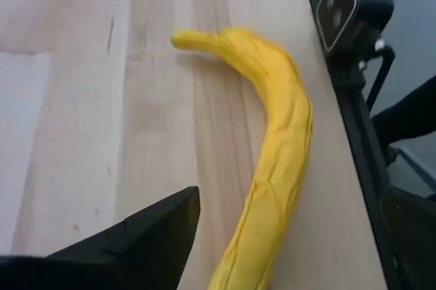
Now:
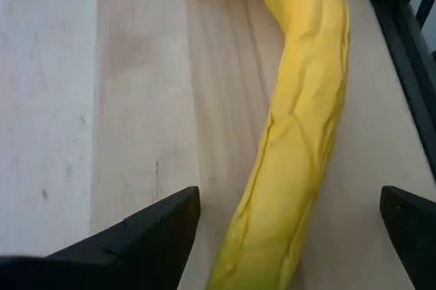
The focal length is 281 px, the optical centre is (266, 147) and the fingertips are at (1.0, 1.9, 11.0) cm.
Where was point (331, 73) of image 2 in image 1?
[297, 155]
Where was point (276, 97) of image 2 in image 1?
[259, 168]
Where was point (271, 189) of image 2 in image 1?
[252, 234]
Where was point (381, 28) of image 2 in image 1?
[339, 108]
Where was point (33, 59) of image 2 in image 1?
[70, 117]
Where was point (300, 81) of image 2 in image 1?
[275, 159]
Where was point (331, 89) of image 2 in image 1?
[296, 166]
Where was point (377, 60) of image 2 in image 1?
[335, 135]
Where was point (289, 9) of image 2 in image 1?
[271, 103]
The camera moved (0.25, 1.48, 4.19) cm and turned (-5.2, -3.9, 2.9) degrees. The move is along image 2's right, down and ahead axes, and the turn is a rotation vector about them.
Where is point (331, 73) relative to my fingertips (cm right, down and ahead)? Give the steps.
In image 1: (297, 155)
Lens distortion: small
Corrected for the turn = (297, 155) rotated by (5.2, 3.9, -2.9) degrees = (316, 127)
Parallax in y = 127 - 73 = 54 px
Pixels from centre = 127 - 147 = -20 px
Depth = (focal length × move down - pixels from centre × move ahead) / parallax = (281 × 1.48 - (-20) × 4.19) / 54 = (415.88 - (-83.8)) / 54 = 499.68 / 54 = 9.3 cm
Right of the camera = (x - centre x) × depth / focal length = (331 - 266) × 9.3 / 281 = 2.2 cm
Down from the camera = (y - centre y) × depth / focal length = (73 - 147) × 9.3 / 281 = -2.4 cm
Offset = (right, down, depth) - fingertips = (2.2, -2.4, 9.3) - (1.0, 1.9, 11.0) = (1.2, -4.3, -1.7) cm
Would the fingertips close on that exact spot? no
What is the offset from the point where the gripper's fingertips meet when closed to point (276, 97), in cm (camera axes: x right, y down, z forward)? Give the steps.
In image 1: (259, 168)
Lens distortion: small
Corrected for the turn = (259, 168) rotated by (5.2, 3.9, -2.9) degrees = (279, 142)
Parallax in y = 142 - 97 = 45 px
Pixels from centre = 142 - 147 = -5 px
Depth = (focal length × move down - pixels from centre × move ahead) / parallax = (281 × 1.48 - (-5) × 4.19) / 45 = (415.88 - (-20.95)) / 45 = 436.83 / 45 = 9.7 cm
Right of the camera = (x - centre x) × depth / focal length = (276 - 266) × 9.7 / 281 = 0.3 cm
Down from the camera = (y - centre y) × depth / focal length = (97 - 147) × 9.7 / 281 = -1.7 cm
Offset = (right, down, depth) - fingertips = (0.3, -1.7, 9.7) - (1.0, 1.9, 11.0) = (-0.7, -3.6, -1.3) cm
Would the fingertips close on that exact spot? no
